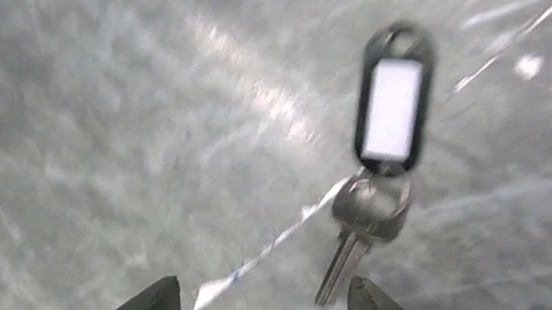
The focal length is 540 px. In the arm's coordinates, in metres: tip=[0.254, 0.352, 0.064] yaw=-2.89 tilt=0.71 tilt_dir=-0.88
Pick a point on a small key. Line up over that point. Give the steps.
Small key: pixel (372, 205)
Spot straight below the gripper: (315, 243)
Gap right in the image: about 0.021 m
Gap up in the image: about 0.016 m
Image right, in the arm's axes = (cos(yaw), sin(yaw)) = (cos(-2.89), sin(-2.89)) = (-0.969, -0.249)
Image up, in the arm's axes = (-sin(yaw), cos(yaw)) = (0.249, -0.969)
Move = gap right * image right + gap up * image up = 0.021 * (-0.969, -0.249) + 0.016 * (0.249, -0.969) = (-0.016, -0.021) m
Target = tip + move = (0.254, 0.352) + (-0.016, -0.021) = (0.238, 0.331) m
Length of the move = sqrt((-0.016)^2 + (-0.021)^2) = 0.026 m
Lined up before moving (within 0.02 m)? 0.026 >= 0.02, so no
